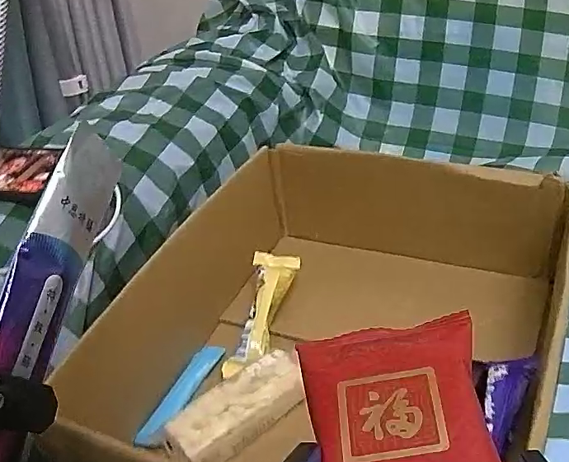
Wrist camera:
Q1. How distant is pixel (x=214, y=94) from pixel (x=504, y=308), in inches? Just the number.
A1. 15.8

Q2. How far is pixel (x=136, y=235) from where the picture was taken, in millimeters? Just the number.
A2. 556

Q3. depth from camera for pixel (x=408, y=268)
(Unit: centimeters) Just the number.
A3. 55.9

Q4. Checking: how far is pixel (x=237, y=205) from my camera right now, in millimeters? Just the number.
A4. 541

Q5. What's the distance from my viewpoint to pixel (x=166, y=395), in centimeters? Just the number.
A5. 46.0

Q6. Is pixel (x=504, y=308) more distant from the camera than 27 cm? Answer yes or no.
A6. yes

